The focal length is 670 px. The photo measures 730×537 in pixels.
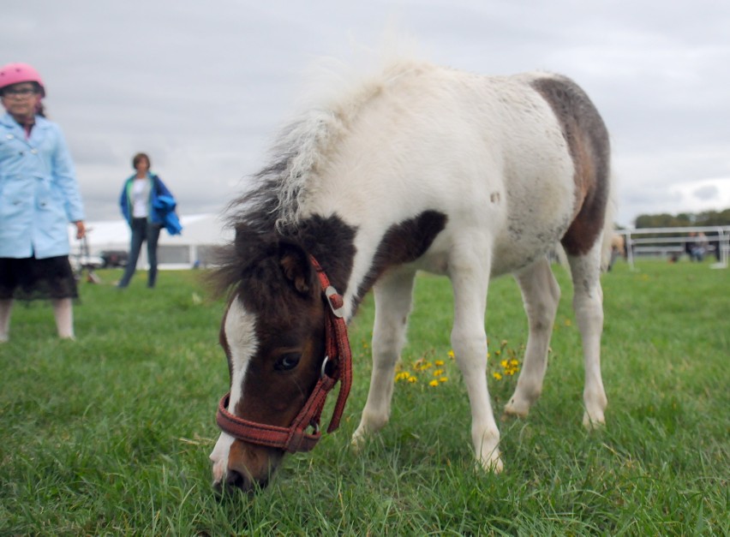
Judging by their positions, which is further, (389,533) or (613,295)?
(613,295)

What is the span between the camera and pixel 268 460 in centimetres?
241

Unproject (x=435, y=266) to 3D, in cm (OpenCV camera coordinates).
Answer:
(34, -1, 319)

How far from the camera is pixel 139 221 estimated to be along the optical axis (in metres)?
11.1

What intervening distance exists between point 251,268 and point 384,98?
1.13 meters

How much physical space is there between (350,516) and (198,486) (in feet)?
1.99

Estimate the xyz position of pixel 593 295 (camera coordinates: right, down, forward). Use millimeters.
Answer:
(1465, 176, 4270)

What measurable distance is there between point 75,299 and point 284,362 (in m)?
4.94

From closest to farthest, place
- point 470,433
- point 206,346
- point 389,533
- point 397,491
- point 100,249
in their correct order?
point 389,533, point 397,491, point 470,433, point 206,346, point 100,249

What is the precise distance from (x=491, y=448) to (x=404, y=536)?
0.83 metres

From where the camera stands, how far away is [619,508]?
7.56 feet

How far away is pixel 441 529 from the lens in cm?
224

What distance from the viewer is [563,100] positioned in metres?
4.07

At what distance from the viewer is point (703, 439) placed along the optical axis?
3.24m

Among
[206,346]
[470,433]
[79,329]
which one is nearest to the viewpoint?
[470,433]

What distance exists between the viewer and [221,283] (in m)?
2.48

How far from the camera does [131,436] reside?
315cm

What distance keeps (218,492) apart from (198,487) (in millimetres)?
203

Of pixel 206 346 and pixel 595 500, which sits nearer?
pixel 595 500

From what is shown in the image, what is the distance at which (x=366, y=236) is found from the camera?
2.69 meters

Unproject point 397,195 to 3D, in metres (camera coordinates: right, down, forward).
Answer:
(0.14, -0.31, 2.79)

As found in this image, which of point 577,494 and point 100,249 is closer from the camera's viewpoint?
point 577,494

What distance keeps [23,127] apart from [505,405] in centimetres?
469
